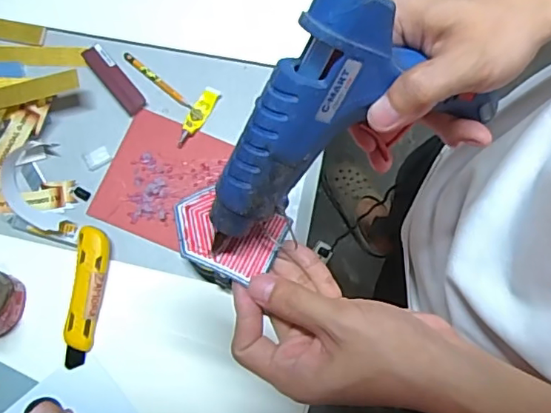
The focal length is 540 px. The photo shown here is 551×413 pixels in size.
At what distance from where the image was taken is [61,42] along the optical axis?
0.653 m

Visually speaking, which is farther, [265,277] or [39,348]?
[39,348]

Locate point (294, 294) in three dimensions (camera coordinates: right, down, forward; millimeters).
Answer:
(11, 50, 307)

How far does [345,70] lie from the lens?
0.257m

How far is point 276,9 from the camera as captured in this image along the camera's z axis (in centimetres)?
81.4

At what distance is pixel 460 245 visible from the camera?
0.374 metres

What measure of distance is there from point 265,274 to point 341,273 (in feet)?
3.326

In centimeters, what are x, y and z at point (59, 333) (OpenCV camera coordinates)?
(-23.2, 13.6, 58.1)

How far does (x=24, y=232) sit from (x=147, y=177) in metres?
0.150

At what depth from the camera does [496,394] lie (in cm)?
28.3

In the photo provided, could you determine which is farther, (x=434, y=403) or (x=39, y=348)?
(x=39, y=348)

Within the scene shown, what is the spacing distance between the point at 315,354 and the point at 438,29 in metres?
0.184

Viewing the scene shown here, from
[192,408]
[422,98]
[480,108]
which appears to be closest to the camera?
[422,98]

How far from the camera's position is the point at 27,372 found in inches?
22.46

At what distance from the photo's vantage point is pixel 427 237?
464 millimetres

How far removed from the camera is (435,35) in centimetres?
27.5

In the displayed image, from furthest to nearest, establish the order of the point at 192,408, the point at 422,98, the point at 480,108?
the point at 192,408
the point at 480,108
the point at 422,98

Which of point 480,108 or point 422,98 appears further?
point 480,108

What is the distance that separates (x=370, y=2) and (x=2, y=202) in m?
0.522

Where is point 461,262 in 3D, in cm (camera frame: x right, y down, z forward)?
(12.8, 3.8, 37.2)

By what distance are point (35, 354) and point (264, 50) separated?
555 mm

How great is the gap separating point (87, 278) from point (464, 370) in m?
0.418

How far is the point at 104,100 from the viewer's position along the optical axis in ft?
2.097
